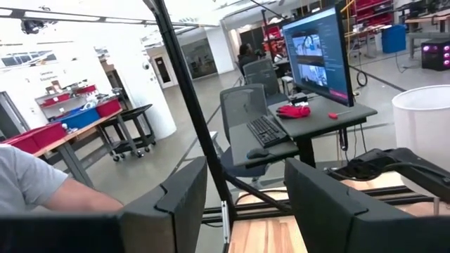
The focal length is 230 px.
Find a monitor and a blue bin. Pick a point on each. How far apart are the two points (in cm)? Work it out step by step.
Monitor: pixel (313, 34), depth ≈ 109.9 cm
Blue bin: pixel (80, 118), depth ≈ 339.9 cm
Offset across the image ≈ 261.7 cm
Depth offset = 339.9 − 109.9 = 230.0 cm
Straight-line distance = √(offset across the image² + depth offset²) = √(261.7² + 230.0²) = 348.4 cm
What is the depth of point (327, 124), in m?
1.18
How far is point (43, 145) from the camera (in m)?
2.80
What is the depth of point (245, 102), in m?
2.11
